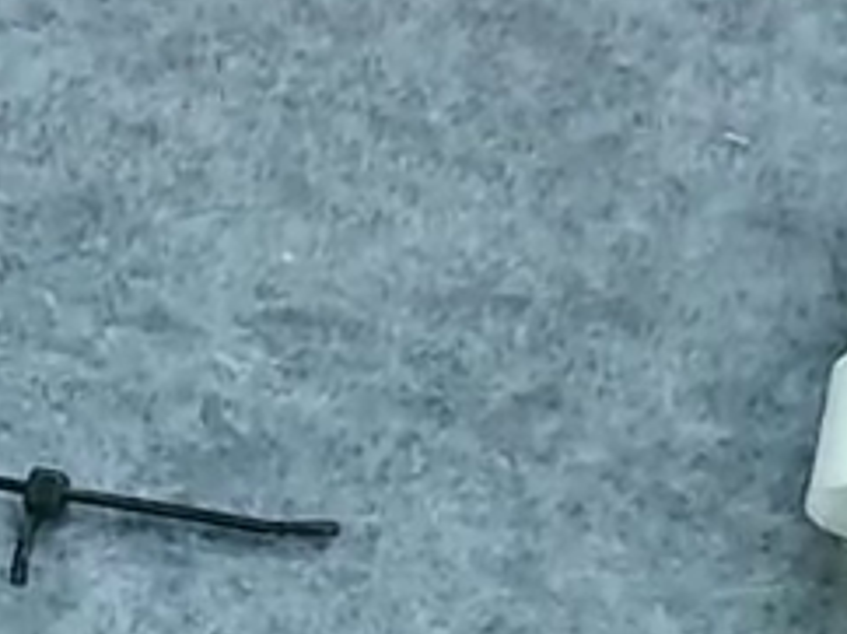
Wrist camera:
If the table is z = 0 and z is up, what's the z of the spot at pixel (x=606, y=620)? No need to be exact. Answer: 0cm
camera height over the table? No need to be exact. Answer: 18cm
